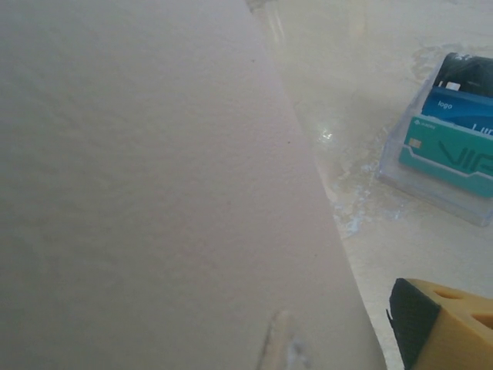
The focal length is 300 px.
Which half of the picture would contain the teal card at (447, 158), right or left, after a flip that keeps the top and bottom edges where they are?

left

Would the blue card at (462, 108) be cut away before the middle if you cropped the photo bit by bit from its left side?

no

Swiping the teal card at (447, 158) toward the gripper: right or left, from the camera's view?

left

